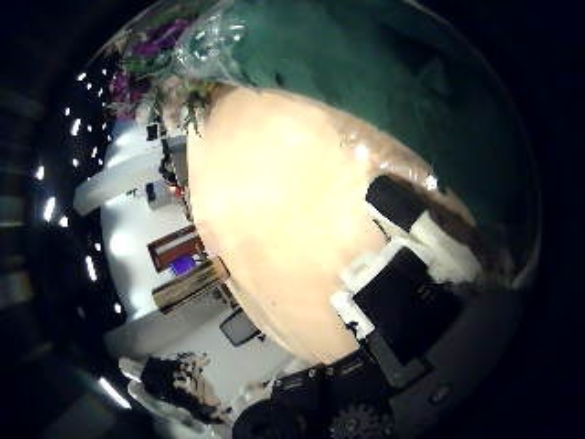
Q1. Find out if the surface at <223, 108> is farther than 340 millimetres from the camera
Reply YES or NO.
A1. NO

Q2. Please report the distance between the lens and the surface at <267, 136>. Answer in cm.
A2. 10.9 centimetres

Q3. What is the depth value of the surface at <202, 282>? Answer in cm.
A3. 38.6 centimetres

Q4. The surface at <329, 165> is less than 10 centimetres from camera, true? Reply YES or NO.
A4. YES

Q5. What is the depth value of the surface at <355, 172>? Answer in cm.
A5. 7.4 centimetres

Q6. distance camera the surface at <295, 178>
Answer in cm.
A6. 10.6 centimetres

